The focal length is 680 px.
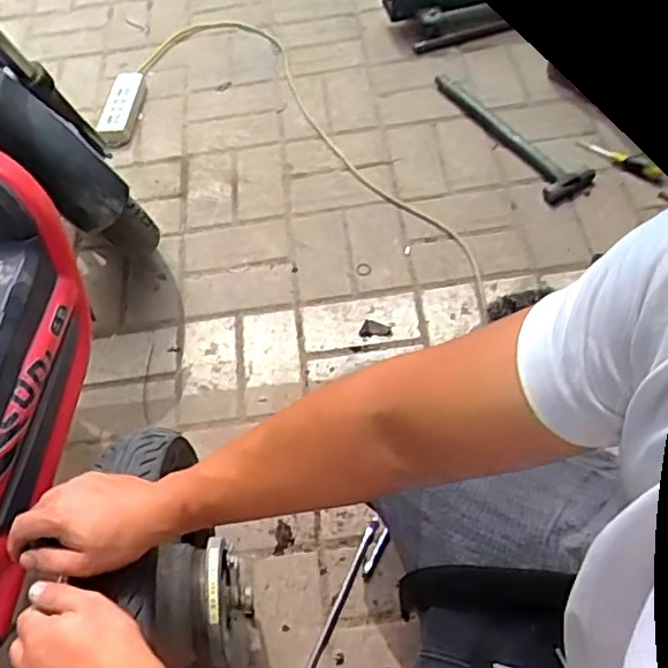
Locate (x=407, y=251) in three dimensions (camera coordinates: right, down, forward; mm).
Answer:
(117, -132, 1082)

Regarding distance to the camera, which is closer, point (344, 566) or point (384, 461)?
point (384, 461)

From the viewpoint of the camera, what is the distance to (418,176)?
1122 millimetres

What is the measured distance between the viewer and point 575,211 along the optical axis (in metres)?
1.051

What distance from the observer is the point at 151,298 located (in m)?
1.141

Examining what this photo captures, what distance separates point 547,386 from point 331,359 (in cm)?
68.7

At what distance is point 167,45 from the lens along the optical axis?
1371mm

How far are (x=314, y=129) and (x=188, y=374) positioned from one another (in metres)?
0.511

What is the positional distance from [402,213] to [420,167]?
8.6 centimetres

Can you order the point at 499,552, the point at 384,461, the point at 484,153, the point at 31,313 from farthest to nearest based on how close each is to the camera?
the point at 484,153 > the point at 31,313 > the point at 499,552 > the point at 384,461

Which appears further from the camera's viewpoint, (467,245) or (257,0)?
(257,0)

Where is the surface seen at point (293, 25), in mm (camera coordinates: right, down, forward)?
(-74, -559, 1228)

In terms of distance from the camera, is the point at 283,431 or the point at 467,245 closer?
the point at 283,431

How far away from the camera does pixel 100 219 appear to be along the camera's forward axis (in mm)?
914

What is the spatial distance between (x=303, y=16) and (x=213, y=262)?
48.2 cm

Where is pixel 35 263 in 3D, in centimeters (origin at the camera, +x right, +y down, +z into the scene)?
(-33.3, -7.9, 75.3)

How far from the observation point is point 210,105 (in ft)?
4.359

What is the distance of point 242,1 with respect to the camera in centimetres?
132.2

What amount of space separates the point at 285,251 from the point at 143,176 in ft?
1.159

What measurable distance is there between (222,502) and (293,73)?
965 mm

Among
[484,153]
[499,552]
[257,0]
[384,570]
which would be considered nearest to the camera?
[499,552]

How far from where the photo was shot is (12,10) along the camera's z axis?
1.655 metres

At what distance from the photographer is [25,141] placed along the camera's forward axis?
0.905 meters
